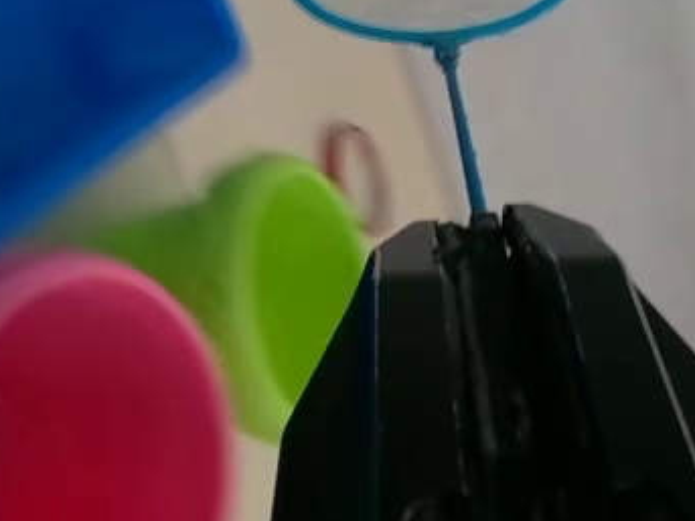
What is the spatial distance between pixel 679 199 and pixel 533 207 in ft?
2.26

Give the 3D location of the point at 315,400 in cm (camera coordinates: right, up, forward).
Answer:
(-0.2, -1.1, 6.6)

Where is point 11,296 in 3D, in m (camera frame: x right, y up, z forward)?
(-0.078, -0.008, 0.193)

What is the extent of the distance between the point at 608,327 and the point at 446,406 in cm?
1.5

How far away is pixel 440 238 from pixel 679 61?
0.65m

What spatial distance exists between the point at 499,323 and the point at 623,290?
0.01m

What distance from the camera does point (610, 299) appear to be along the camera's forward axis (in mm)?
66

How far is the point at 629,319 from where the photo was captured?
65mm

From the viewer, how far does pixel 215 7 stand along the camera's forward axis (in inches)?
11.45

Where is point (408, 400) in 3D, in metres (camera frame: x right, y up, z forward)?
(0.005, -0.011, 0.062)

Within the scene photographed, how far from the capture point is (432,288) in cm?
7.1

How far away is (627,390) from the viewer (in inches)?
2.36

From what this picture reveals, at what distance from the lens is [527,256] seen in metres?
0.08

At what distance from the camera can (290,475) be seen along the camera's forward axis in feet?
0.21

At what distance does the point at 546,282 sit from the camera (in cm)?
7.1

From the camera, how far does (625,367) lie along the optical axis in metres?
0.06
